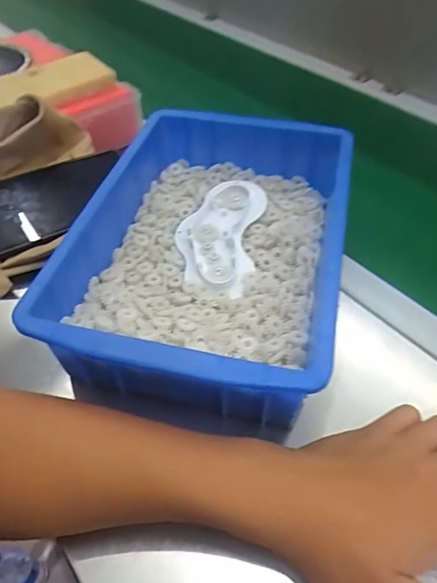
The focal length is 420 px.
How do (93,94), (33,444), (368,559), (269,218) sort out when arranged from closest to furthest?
(368,559) → (33,444) → (269,218) → (93,94)

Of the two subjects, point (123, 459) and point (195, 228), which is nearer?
point (123, 459)

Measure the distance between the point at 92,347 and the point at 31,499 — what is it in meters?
0.090

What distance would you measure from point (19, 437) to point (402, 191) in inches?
20.59

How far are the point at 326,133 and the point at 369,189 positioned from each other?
0.554 feet

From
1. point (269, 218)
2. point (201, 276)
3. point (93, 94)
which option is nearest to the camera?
point (201, 276)

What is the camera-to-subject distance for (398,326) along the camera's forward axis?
37.3 cm

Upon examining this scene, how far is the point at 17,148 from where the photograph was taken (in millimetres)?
425

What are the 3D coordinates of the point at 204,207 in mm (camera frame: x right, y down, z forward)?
(-14, -85, 426)

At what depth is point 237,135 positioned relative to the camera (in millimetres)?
449

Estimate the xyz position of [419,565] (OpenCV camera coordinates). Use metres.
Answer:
(0.104, 0.142, 0.219)

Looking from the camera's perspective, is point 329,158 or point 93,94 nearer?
point 329,158

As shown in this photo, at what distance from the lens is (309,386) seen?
241 millimetres

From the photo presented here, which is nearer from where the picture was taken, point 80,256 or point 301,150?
point 80,256

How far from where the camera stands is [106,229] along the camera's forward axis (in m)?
0.370

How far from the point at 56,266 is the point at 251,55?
2.794 ft

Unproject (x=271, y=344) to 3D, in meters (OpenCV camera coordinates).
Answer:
(0.038, 0.038, 0.304)

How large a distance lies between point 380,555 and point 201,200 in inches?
13.13

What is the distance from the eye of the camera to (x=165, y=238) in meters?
0.408

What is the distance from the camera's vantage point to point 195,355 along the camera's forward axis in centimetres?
25.4

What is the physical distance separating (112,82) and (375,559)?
22.19 inches

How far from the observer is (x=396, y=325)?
0.374m

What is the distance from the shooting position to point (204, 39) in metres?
0.934
